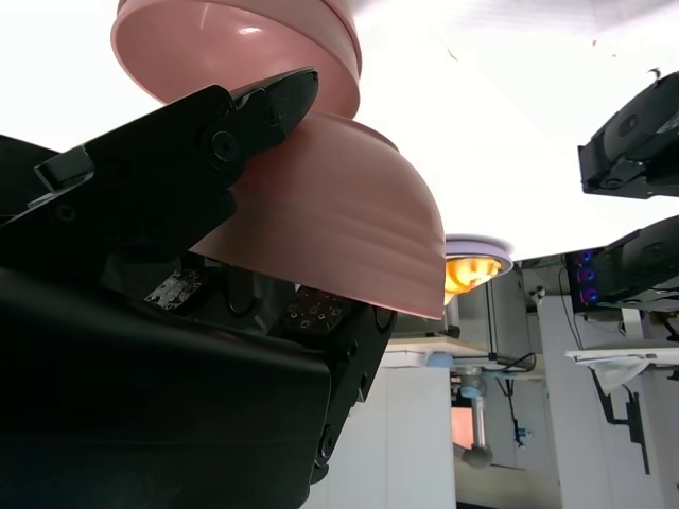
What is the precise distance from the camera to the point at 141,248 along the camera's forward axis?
77 millimetres

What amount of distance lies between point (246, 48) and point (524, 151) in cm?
26.0

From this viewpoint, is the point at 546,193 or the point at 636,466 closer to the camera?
the point at 546,193

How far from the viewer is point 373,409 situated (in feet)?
6.667

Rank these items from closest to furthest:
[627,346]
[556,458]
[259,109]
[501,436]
[259,109] → [627,346] → [556,458] → [501,436]

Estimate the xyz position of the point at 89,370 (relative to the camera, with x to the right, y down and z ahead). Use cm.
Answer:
(-3.7, 1.7, 6.0)

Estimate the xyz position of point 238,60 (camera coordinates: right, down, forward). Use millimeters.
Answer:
(-65, -122, 258)

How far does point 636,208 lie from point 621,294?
0.902 feet

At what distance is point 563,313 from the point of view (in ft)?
9.017

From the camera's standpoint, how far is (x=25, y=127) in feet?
1.247

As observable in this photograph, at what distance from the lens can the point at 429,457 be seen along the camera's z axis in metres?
1.866

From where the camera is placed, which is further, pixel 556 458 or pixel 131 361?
pixel 556 458

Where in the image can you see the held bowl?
(340, 223)

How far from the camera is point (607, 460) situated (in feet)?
8.199

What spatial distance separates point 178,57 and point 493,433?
3.944 m

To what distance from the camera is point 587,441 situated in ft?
8.411

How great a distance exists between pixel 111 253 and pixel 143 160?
0.018 m

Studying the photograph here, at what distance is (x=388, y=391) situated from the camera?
6.609 ft
